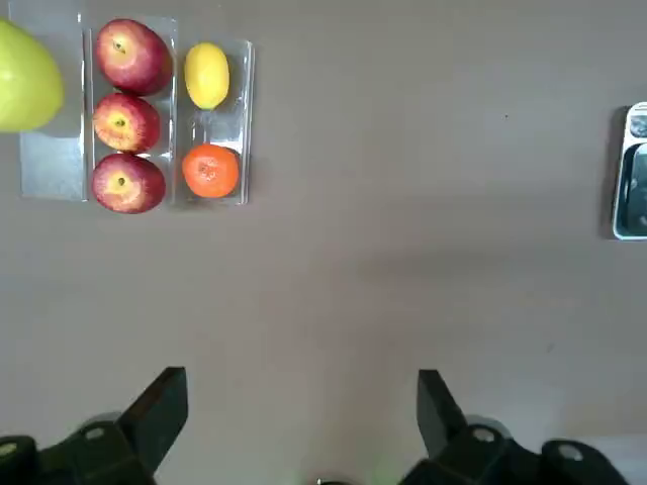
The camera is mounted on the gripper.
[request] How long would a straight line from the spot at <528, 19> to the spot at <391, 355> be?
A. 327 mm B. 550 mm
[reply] B. 550 mm
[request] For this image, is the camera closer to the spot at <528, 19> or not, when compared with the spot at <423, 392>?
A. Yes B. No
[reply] B. No
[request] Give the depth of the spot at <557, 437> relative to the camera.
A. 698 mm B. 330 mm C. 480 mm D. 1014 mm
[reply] A. 698 mm
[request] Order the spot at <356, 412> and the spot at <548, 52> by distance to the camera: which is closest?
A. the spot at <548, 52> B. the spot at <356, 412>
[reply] A. the spot at <548, 52>
